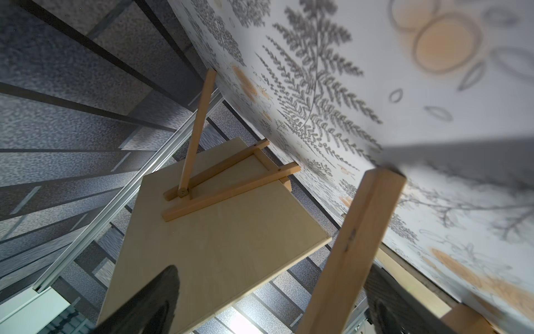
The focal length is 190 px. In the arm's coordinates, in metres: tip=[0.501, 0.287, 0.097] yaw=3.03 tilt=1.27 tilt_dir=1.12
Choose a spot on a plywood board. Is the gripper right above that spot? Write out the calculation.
Plywood board: at (230, 245)
Where the gripper would land: (387, 160)
Gap right in the picture ≈ 0.003 m
Gap up in the picture ≈ -0.176 m
Picture right, in the arm's axes = (cos(yaw), sin(yaw)) = (cos(3.03), sin(3.03)) = (-0.994, 0.111)
Picture up, in the arm's axes = (-sin(yaw), cos(yaw)) = (-0.111, -0.994)
Move = gap right · picture right + gap up · picture up = 0.003 · (-0.994, 0.111) + (-0.176) · (-0.111, -0.994) = (0.017, 0.175) m
New position = tip + move = (0.501, 0.287) + (0.017, 0.175) = (0.518, 0.462) m
Length of the move = √(0.017² + 0.175²) = 0.176 m
Lined up (within 0.02 m)? 0.176 ≥ 0.02, so no
